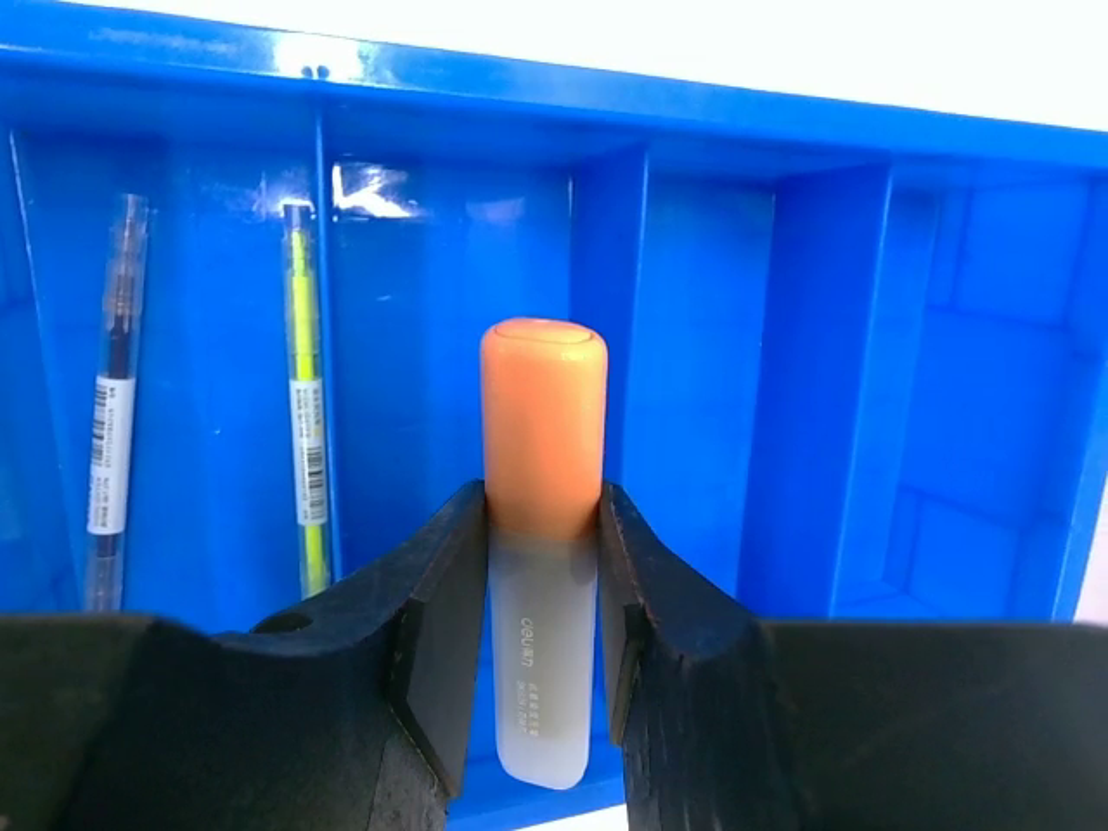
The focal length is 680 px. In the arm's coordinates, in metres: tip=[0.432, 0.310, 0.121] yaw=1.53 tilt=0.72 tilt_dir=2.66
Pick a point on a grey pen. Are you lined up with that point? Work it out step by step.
Grey pen: pixel (111, 433)
Going straight down, the gripper lands at: (542, 497)
Gap right in the image ≈ -0.103 m
Gap up in the image ≈ 0.001 m
Image right, in the arm's axes = (cos(yaw), sin(yaw)) = (cos(1.53), sin(1.53)) = (0.041, 0.999)
Image up, in the arm's axes = (-sin(yaw), cos(yaw)) = (-0.999, 0.041)
Move = gap right × image right + gap up × image up = -0.103 × (0.041, 0.999) + 0.001 × (-0.999, 0.041) = (-0.005, -0.103) m
Target = tip + move = (0.432, 0.310) + (-0.005, -0.103) = (0.427, 0.207) m
Length of the move = √((-0.005)² + (-0.103)²) = 0.103 m
Lined up (within 0.02 m)? 0.103 ≥ 0.02, so no
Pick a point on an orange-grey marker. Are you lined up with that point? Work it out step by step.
Orange-grey marker: pixel (542, 397)
Going straight down, the gripper lands at: (542, 497)
Gap right in the image ≈ -0.006 m
Gap up in the image ≈ 0.027 m
Image right, in the arm's axes = (cos(yaw), sin(yaw)) = (cos(1.53), sin(1.53)) = (0.041, 0.999)
Image up, in the arm's axes = (-sin(yaw), cos(yaw)) = (-0.999, 0.041)
Move = gap right × image right + gap up × image up = -0.006 × (0.041, 0.999) + 0.027 × (-0.999, 0.041) = (-0.027, -0.005) m
Target = tip + move = (0.432, 0.310) + (-0.027, -0.005) = (0.405, 0.305) m
Length of the move = √((-0.027)² + (-0.005)²) = 0.027 m
Lined up (within 0.02 m)? 0.027 ≥ 0.02, so no
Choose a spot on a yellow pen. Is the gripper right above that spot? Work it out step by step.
Yellow pen: pixel (305, 416)
Going straight down, the gripper lands at: (542, 497)
Gap right in the image ≈ -0.049 m
Gap up in the image ≈ 0.002 m
Image right, in the arm's axes = (cos(yaw), sin(yaw)) = (cos(1.53), sin(1.53)) = (0.041, 0.999)
Image up, in the arm's axes = (-sin(yaw), cos(yaw)) = (-0.999, 0.041)
Move = gap right × image right + gap up × image up = -0.049 × (0.041, 0.999) + 0.002 × (-0.999, 0.041) = (-0.004, -0.049) m
Target = tip + move = (0.432, 0.310) + (-0.004, -0.049) = (0.428, 0.261) m
Length of the move = √((-0.004)² + (-0.049)²) = 0.049 m
Lined up (within 0.02 m)? 0.049 ≥ 0.02, so no
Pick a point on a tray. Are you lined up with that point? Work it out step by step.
Tray: pixel (520, 85)
Going straight down, the gripper lands at: (542, 497)
Gap right in the image ≈ 0.000 m
Gap up in the image ≈ 0.087 m
Image right, in the arm's axes = (cos(yaw), sin(yaw)) = (cos(1.53), sin(1.53)) = (0.041, 0.999)
Image up, in the arm's axes = (-sin(yaw), cos(yaw)) = (-0.999, 0.041)
Move = gap right × image right + gap up × image up = 0.000 × (0.041, 0.999) + 0.087 × (-0.999, 0.041) = (-0.087, 0.004) m
Target = tip + move = (0.432, 0.310) + (-0.087, 0.004) = (0.345, 0.314) m
Length of the move = √((-0.087)² + 0.004²) = 0.087 m
Lined up (within 0.02 m)? 0.087 ≥ 0.02, so no
